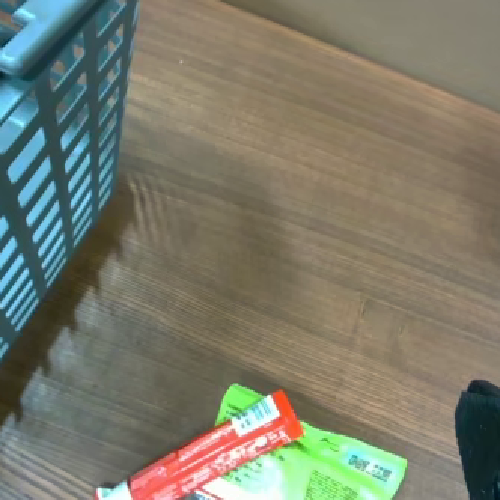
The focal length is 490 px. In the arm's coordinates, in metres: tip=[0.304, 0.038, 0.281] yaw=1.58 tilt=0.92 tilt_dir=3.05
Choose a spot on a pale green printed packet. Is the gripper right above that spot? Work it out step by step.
Pale green printed packet: at (327, 470)
Spot straight below the gripper: (163, 457)
Gap right in the image: about 0.117 m
Gap up in the image: about -0.008 m
Image right, in the arm's axes = (cos(yaw), sin(yaw)) = (cos(1.58), sin(1.58)) = (-0.009, 1.000)
Image up, in the arm's axes = (-sin(yaw), cos(yaw)) = (-1.000, -0.009)
Move = gap right * image right + gap up * image up = 0.117 * (-0.009, 1.000) + (-0.008) * (-1.000, -0.009) = (0.007, 0.117) m
New position = tip + move = (0.304, 0.038) + (0.007, 0.117) = (0.311, 0.155) m
Distance to move = sqrt(0.007^2 + 0.117^2) = 0.117 m
Lined up (within 0.02 m)? 0.117 >= 0.02, so no
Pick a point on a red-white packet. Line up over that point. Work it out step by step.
Red-white packet: at (264, 428)
Spot straight below the gripper: (163, 457)
Gap right in the image: about 0.069 m
Gap up in the image: about 0.018 m
Image right, in the arm's axes = (cos(yaw), sin(yaw)) = (cos(1.58), sin(1.58)) = (-0.009, 1.000)
Image up, in the arm's axes = (-sin(yaw), cos(yaw)) = (-1.000, -0.009)
Move = gap right * image right + gap up * image up = 0.069 * (-0.009, 1.000) + 0.018 * (-1.000, -0.009) = (-0.019, 0.069) m
New position = tip + move = (0.304, 0.038) + (-0.019, 0.069) = (0.285, 0.107) m
Distance to move = sqrt((-0.019)^2 + 0.069^2) = 0.072 m
Lined up before the move (within 0.02 m)? 0.072 >= 0.02, so no
